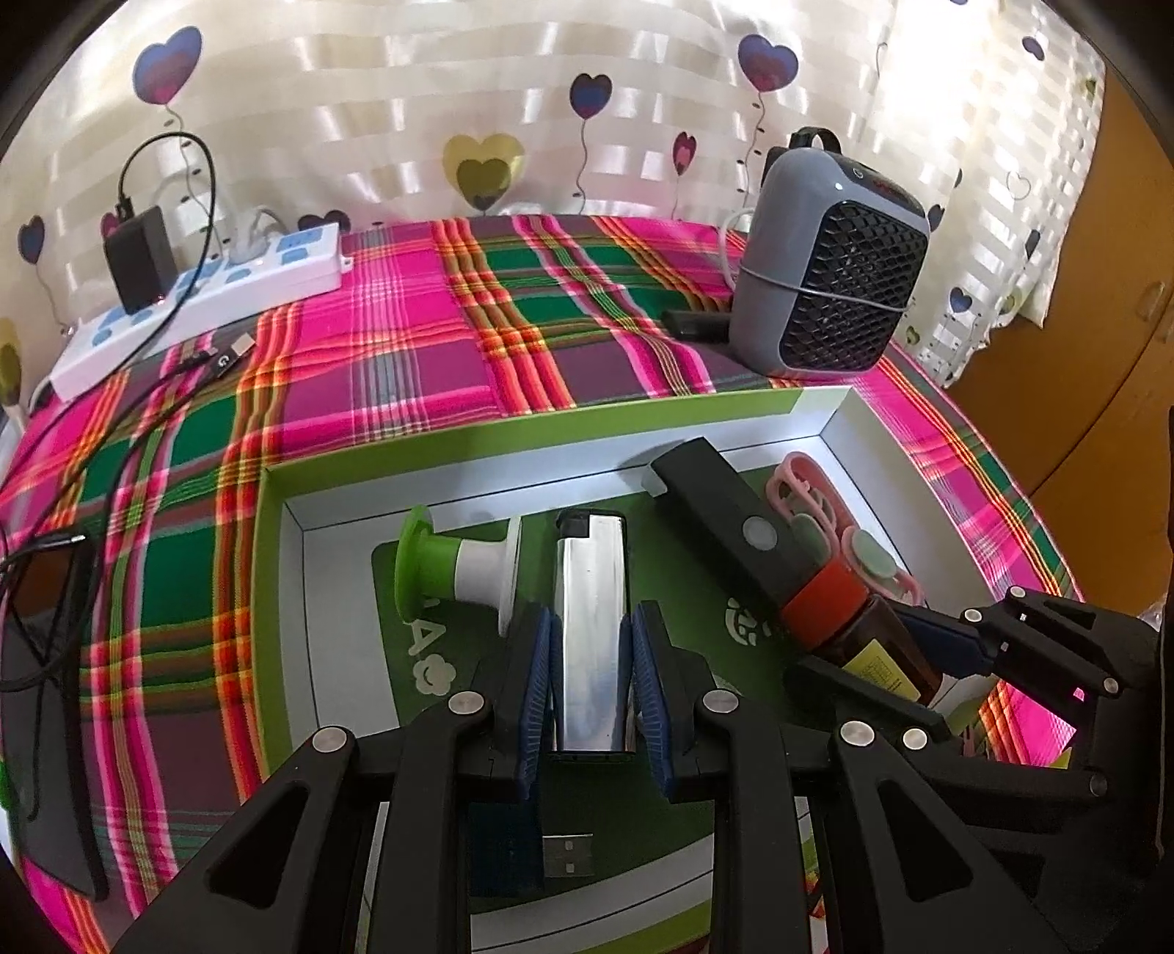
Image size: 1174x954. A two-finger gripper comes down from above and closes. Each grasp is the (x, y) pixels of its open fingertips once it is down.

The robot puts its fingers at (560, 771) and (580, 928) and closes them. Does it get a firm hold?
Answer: Yes

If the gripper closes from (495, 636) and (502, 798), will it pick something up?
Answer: No

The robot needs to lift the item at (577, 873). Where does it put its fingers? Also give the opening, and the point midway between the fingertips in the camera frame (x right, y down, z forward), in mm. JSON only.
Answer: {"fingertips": [[495, 856], [629, 846]], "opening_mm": 35, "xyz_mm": [-6, 92, 91]}

